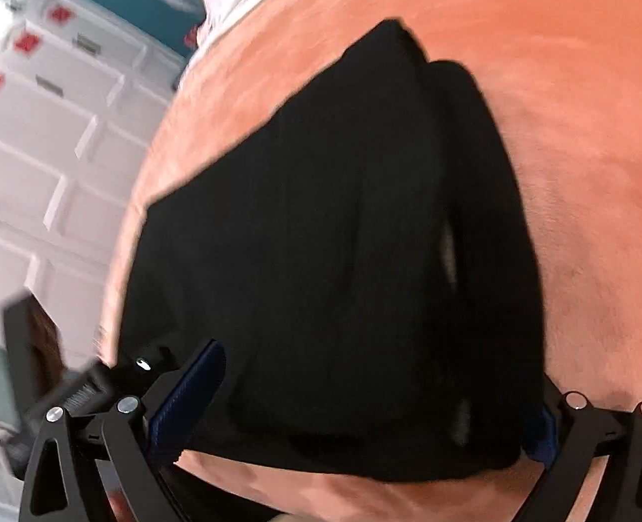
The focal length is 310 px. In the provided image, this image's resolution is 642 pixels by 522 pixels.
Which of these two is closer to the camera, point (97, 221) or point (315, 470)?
point (315, 470)

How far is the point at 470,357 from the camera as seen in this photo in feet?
0.308

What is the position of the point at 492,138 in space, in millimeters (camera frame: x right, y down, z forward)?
(75, -54, 113)

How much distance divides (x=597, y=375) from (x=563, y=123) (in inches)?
4.41

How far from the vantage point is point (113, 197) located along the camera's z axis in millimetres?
1235

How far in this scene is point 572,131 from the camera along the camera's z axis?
0.096 m

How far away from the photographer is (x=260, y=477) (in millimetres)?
159

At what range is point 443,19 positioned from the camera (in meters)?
0.174

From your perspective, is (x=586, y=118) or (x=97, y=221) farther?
(x=97, y=221)

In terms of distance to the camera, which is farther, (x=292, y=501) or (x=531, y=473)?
(x=292, y=501)

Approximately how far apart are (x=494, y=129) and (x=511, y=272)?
69 mm

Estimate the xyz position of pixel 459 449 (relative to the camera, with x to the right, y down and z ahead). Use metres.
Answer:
(0.048, 0.069, 0.088)

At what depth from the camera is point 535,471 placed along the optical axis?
0.073 meters

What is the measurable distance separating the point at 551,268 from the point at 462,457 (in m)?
0.079

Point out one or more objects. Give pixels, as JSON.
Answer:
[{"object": "orange velvet bed", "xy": [626, 147]}]

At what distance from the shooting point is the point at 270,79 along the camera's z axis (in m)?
0.342

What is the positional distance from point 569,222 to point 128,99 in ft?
6.608

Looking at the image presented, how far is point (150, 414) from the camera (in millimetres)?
68
